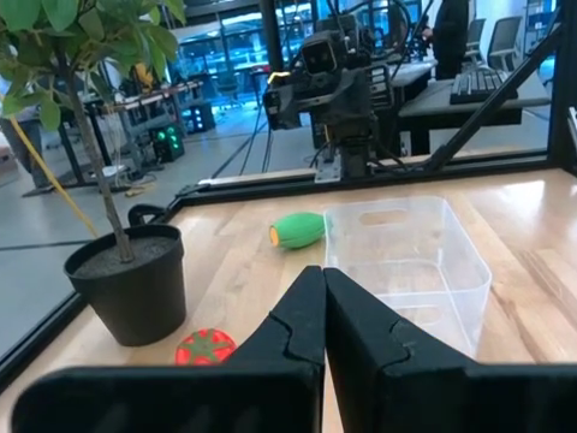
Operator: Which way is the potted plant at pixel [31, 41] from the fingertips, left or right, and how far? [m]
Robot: left 0.227
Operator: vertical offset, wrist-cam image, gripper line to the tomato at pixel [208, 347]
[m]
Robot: down 0.159
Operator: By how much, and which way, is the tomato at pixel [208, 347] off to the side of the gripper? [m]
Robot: left 0.081
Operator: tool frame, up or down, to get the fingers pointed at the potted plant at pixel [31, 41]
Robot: up
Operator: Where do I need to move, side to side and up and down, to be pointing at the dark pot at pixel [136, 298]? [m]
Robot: left 0.162, down 0.147
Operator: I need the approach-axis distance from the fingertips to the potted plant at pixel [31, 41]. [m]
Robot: 0.255
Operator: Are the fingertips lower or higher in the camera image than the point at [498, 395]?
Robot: higher
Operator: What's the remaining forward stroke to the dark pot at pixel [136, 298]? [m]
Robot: 0.234
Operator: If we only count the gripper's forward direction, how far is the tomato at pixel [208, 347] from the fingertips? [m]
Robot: 0.177
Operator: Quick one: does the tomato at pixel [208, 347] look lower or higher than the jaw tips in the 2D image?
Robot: lower
